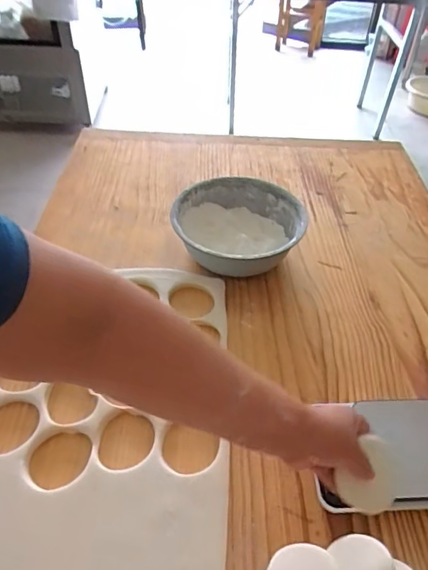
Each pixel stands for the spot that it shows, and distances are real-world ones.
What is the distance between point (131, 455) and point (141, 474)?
0.162 feet

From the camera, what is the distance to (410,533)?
48.9 cm

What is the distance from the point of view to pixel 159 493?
19.90 inches

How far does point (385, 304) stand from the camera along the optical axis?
71.5 centimetres

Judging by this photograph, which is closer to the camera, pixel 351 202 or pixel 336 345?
pixel 336 345

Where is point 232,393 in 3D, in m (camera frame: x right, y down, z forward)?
(0.014, 0.082, 0.353)

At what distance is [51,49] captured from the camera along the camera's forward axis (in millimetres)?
1935

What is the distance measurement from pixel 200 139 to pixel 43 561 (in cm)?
86.7

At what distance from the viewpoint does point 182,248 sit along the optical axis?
0.810 metres

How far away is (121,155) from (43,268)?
809 mm

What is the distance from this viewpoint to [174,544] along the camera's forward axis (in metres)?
0.477

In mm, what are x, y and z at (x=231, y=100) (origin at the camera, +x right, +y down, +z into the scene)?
(79, -810, 2006)

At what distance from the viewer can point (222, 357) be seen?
13.70 inches

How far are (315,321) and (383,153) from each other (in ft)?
2.083

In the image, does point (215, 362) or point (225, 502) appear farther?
point (225, 502)

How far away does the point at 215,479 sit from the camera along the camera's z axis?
51.5cm

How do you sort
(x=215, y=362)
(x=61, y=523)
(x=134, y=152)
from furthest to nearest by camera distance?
1. (x=134, y=152)
2. (x=61, y=523)
3. (x=215, y=362)

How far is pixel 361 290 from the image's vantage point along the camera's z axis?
744mm

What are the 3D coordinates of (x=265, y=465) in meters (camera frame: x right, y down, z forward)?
(0.059, 0.205, 0.529)

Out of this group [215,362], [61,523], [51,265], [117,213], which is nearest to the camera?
[51,265]

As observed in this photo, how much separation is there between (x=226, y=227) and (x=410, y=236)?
353 millimetres

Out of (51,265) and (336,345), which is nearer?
(51,265)

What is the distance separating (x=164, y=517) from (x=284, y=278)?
1.281 ft
